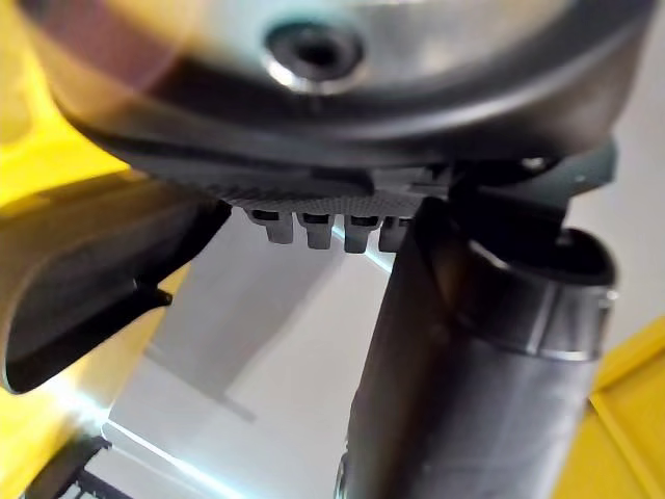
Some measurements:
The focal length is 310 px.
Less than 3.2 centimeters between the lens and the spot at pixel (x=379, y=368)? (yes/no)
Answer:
No
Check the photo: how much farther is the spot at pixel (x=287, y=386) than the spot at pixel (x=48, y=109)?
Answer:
About 57.4 centimeters
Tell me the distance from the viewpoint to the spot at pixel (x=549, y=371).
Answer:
About 4.9 centimeters
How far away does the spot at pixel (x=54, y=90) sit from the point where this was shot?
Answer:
About 4.9 centimeters
